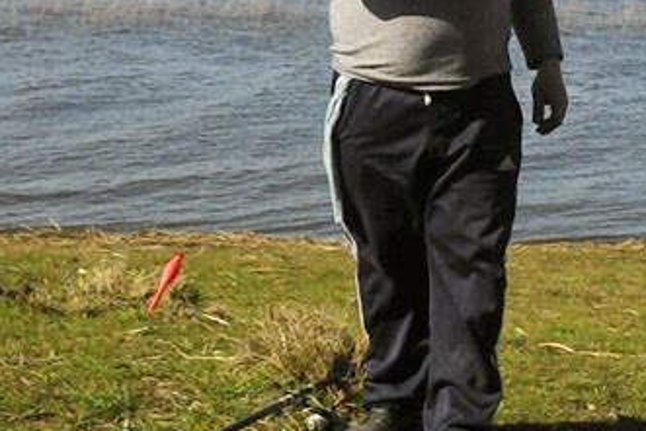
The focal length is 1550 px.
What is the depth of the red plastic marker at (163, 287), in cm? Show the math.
Edge pixels: (180, 253), (151, 314)
Actual span across the view ≈ 29.9 cm
Span in the image = √((180 - 151)² + (314 - 253)²) = 68 px
Distance from the camera = focal length · actual span / span in the image = 1550 · 29.9 / 68 = 681.5 cm
